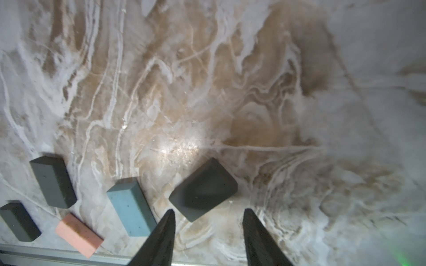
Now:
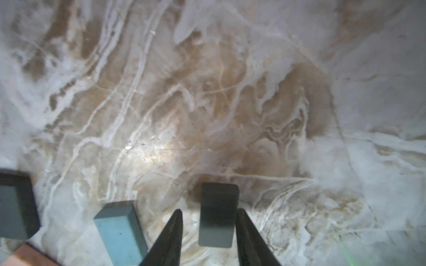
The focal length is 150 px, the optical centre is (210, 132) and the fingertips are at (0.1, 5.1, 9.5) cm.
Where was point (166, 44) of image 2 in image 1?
[136, 19]
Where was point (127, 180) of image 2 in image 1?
[129, 157]
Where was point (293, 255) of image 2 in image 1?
[309, 241]
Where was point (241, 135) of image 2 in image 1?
[224, 102]
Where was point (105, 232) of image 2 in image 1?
[116, 204]
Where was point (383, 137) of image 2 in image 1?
[422, 80]
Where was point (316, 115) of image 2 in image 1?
[313, 64]
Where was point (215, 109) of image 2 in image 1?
[193, 77]
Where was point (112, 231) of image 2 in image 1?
[121, 204]
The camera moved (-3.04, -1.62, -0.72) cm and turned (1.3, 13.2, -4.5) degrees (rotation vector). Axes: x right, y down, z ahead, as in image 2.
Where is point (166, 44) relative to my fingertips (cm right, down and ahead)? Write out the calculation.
Same point in image 1: (136, 19)
Lens distortion: small
Corrected for the turn = (136, 19) rotated by (-1.3, -13.2, 4.5) degrees = (100, 0)
Parallax in x = 100 − 166 = -66 px
Pixels from centre = 100 − 210 = -110 px
Depth = (focal length × move right − pixels from centre × move ahead) ÷ parallax = (150 × (-3.04) − (-110) × (-0.72)) ÷ (-66) = (-456 − 79.2) ÷ (-66) = -535.2 ÷ (-66) = 8.1 cm
Right of the camera ≈ -2.4 cm
Down from the camera ≈ -4.5 cm
From the fingertips = (right, down, depth) − fingertips = (-2.4, -4.5, 8.1) − (0.1, 5.1, 9.5) = (-2.5, -9.6, -1.4) cm
Between the fingers? no
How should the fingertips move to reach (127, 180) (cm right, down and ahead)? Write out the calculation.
Same point in image 1: (129, 157)
Lens distortion: small
Corrected for the turn = (129, 157) rotated by (-1.3, -13.2, 4.5) degrees = (74, 156)
Parallax in x = 74 − 127 = -53 px
Pixels from centre = 74 − 210 = -136 px
Depth = (focal length × move right − pixels from centre × move ahead) ÷ parallax = (150 × (-3.04) − (-136) × (-0.72)) ÷ (-53) = (-456 − 97.92) ÷ (-53) = -553.92 ÷ (-53) = 10.5 cm
Right of the camera ≈ -5.8 cm
Down from the camera ≈ 3.1 cm
From the fingertips = (right, down, depth) − fingertips = (-5.8, 3.1, 10.5) − (0.1, 5.1, 9.5) = (-5.9, -2.0, 1.0) cm
Between the fingers? no
